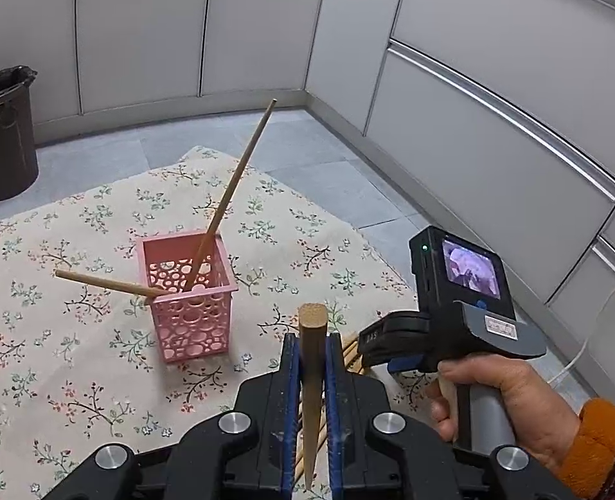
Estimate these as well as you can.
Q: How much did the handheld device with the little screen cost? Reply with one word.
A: Unknown
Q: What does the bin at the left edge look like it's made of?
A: It looks like it is made of dark plastic.
Q: Depth difference? the spot at pixel x=365, y=194 vs. the pink basket near x=189, y=297. Use a full sentence.
A: Relative to the camera, the spot at pixel x=365, y=194 is deeper than the pink basket near x=189, y=297 by 81.3 centimetres.
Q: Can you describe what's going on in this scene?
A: A gripper with black and blue jaws holds a wooden stick above a floral cloth spread on a tiled floor. A pink basket with two sticks in it stands on the cloth, and more sticks lie behind the jaws. On the right, a hand with an orange sleeve holds a device with a small screen, and pale cabinets line the background.
